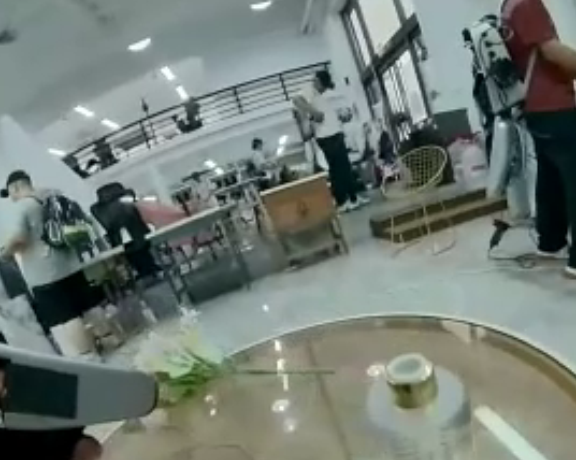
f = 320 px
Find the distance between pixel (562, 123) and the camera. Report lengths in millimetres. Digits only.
1079
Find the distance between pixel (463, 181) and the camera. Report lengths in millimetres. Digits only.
3194
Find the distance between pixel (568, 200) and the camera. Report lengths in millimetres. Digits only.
1097
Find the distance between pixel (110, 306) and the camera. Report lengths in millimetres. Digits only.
2998
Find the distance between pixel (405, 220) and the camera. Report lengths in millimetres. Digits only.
2805
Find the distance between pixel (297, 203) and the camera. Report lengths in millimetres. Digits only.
2822
